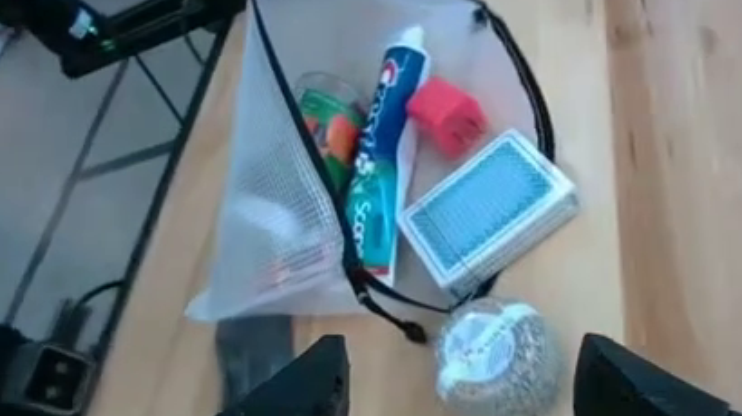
If a finger tracing straight across the picture must touch the grey ball before the toothpaste tube, does it start from the left or right? Right
If someone behind the camera can't find the toothpaste tube, should I say check to the right or left of the grey ball? Left
Suppose the lens faces south horizontally: is the blue card deck more to the east or west of the image centre? West
Which image direction, right or left, takes a centred tool toward the blue card deck? Right
Turn the image a quarter turn counterclockwise. Which of the grey ball or the blue card deck would then be further right? The grey ball
